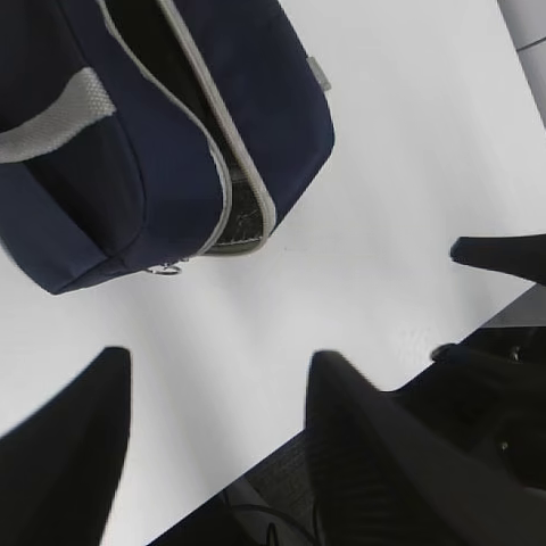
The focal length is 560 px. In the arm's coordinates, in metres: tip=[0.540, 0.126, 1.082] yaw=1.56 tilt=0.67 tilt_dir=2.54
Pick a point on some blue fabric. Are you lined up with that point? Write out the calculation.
Blue fabric: at (250, 46)
Going straight down, the gripper lands at: (37, 365)
Gap right in the picture ~ 0.072 m
Gap up in the picture ~ 0.167 m
Picture right, in the arm's axes = (cos(yaw), sin(yaw)) = (cos(1.56), sin(1.56)) = (0.011, 1.000)
Picture up, in the arm's axes = (-sin(yaw), cos(yaw)) = (-1.000, 0.011)
Move = gap right * picture right + gap up * picture up = 0.072 * (0.011, 1.000) + 0.167 * (-1.000, 0.011) = (-0.166, 0.074) m
New position = tip + move = (0.540, 0.126) + (-0.166, 0.074) = (0.374, 0.200) m
Distance to move = sqrt((-0.166)**2 + 0.074**2) = 0.182 m
Lined up (within 0.02 m)? 0.182 >= 0.02, so no
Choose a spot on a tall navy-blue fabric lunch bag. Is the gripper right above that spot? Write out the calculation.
Tall navy-blue fabric lunch bag: at (129, 135)
Going straight down, the gripper lands at: (37, 365)
Gap right in the picture ~ 0.004 m
Gap up in the picture ~ 0.099 m
Picture right, in the arm's axes = (cos(yaw), sin(yaw)) = (cos(1.56), sin(1.56)) = (0.011, 1.000)
Picture up, in the arm's axes = (-sin(yaw), cos(yaw)) = (-1.000, 0.011)
Move = gap right * picture right + gap up * picture up = 0.004 * (0.011, 1.000) + 0.099 * (-1.000, 0.011) = (-0.099, 0.005) m
New position = tip + move = (0.540, 0.126) + (-0.099, 0.005) = (0.441, 0.131) m
Distance to move = sqrt((-0.099)**2 + 0.005**2) = 0.099 m
Lined up (within 0.02 m)? 0.099 >= 0.02, so no
